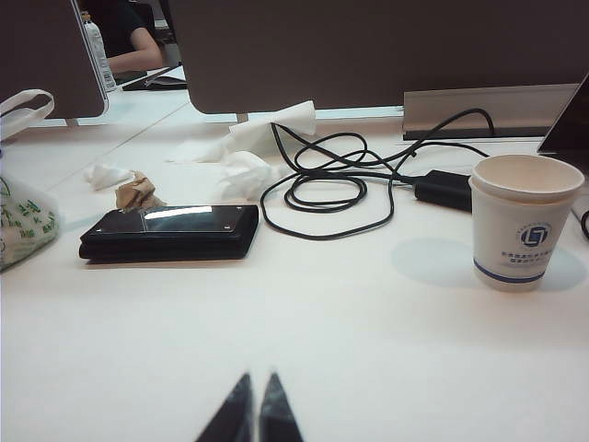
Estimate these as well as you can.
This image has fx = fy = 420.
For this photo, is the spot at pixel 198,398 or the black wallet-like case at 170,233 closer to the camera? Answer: The spot at pixel 198,398 sits closer.
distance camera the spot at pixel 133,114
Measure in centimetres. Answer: 100.8 centimetres, roughly.
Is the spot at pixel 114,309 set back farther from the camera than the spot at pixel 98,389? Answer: yes
